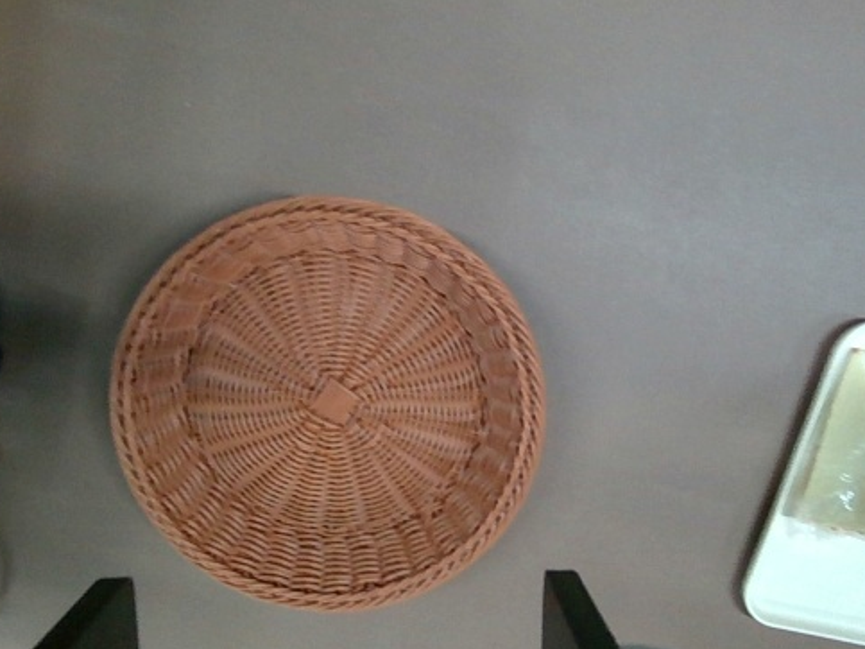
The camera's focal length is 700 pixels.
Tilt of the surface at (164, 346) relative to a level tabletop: 59°
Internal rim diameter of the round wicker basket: 27.5 cm
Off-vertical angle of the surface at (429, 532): 35°
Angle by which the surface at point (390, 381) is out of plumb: 87°
